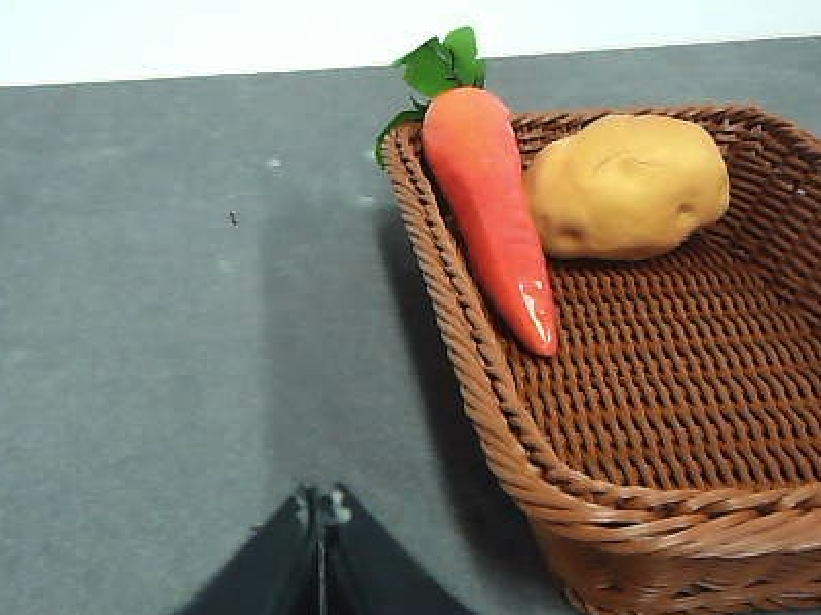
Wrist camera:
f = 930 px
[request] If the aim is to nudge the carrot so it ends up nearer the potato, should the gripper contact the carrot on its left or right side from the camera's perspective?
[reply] left
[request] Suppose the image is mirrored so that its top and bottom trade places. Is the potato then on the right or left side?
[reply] right
